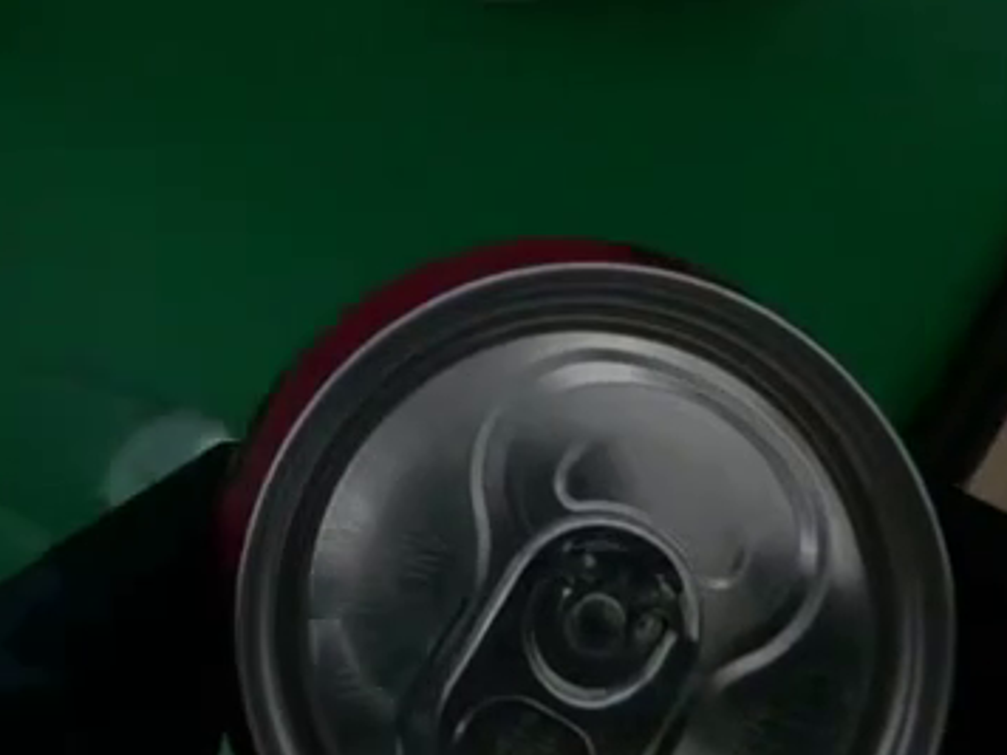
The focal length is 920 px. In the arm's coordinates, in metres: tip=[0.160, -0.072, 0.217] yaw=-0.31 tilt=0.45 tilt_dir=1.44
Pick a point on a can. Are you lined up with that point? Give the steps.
Can: pixel (592, 555)
Going straight down, the gripper lands at: (522, 474)
Gap right in the image ≈ 0.005 m
Gap up in the image ≈ -0.002 m
Image right, in the arm's axes = (cos(yaw), sin(yaw)) = (cos(-0.31), sin(-0.31)) = (0.952, -0.305)
Image up, in the arm's axes = (-sin(yaw), cos(yaw)) = (0.305, 0.952)
Move = gap right × image right + gap up × image up = 0.005 × (0.952, -0.305) + (-0.002) × (0.305, 0.952) = (0.004, -0.003) m
Target = tip + move = (0.160, -0.072) + (0.004, -0.003) = (0.164, -0.075) m
Length of the move = √(0.004² + (-0.003)²) = 0.005 m
Lined up (within 0.02 m)? 0.005 < 0.02, so yes
